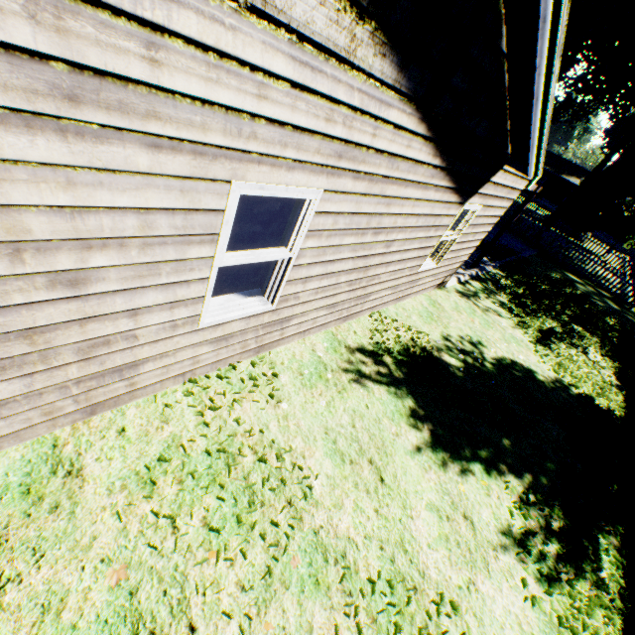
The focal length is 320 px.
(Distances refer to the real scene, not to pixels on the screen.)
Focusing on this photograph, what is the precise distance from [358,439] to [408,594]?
1.63 meters

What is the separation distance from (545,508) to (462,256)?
5.94 m

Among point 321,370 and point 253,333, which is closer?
point 253,333

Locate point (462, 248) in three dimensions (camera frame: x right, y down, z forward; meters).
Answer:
(3.67, -1.74, 8.01)

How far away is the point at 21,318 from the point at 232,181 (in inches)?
66.9

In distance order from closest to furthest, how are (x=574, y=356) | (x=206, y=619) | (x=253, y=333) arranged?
(x=206, y=619) < (x=253, y=333) < (x=574, y=356)

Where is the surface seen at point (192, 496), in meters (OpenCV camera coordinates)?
(-1.20, 1.73, 3.06)

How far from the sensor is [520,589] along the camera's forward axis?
3.65 m

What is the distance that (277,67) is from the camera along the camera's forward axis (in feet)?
6.72

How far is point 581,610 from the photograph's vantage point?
370 centimetres

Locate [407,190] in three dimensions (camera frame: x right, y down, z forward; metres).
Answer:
(1.19, -1.68, 4.20)

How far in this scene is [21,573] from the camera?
2.30 m

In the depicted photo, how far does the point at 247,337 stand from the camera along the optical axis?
4.14 meters

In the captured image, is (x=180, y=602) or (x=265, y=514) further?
(x=265, y=514)

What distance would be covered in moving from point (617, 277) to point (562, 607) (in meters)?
20.7

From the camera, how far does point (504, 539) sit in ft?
13.3

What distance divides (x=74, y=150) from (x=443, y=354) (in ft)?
21.6

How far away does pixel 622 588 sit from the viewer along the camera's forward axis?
13.8 ft

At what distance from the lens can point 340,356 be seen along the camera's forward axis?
17.7 ft

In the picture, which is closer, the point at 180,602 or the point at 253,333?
the point at 180,602

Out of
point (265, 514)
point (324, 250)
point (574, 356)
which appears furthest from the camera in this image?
point (574, 356)

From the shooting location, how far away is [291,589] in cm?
284

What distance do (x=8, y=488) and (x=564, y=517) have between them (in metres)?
6.73
